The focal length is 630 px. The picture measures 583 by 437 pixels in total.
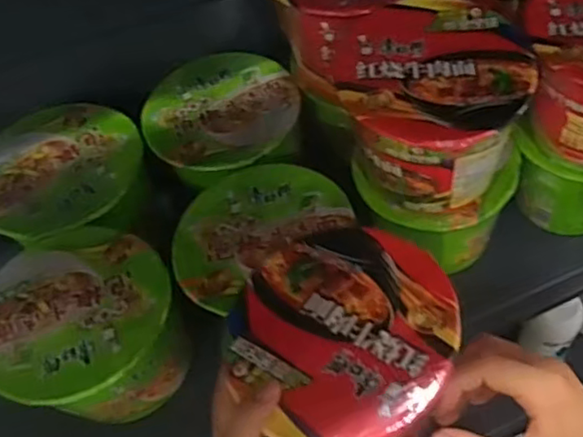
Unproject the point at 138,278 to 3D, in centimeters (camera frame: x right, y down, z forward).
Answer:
(-10.5, 4.4, 48.6)

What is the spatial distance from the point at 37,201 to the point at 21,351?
5.18 inches

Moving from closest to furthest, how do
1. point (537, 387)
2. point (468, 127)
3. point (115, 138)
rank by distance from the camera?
1. point (537, 387)
2. point (468, 127)
3. point (115, 138)

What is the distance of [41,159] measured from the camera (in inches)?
22.54

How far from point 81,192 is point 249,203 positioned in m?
0.137

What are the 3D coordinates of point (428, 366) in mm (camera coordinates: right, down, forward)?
(76, 82, 339)

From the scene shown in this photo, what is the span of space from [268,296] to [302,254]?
0.033 metres

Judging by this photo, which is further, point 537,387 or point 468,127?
point 468,127

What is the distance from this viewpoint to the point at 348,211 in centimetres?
48.4

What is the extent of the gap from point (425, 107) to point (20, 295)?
31.5 centimetres

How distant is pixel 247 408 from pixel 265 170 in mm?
223

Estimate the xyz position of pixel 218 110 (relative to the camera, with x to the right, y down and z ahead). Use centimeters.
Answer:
(-5.7, -9.3, 56.7)

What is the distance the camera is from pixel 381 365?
0.345m

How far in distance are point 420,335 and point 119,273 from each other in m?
0.242

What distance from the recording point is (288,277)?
0.387 meters

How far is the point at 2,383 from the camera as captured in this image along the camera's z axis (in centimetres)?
45.7

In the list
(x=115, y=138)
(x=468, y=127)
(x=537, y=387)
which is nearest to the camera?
(x=537, y=387)

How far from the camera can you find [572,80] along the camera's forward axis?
391 millimetres

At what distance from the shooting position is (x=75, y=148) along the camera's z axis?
57.1 cm

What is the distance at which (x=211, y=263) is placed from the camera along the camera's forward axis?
0.481 metres

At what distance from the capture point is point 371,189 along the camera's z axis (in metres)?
0.490
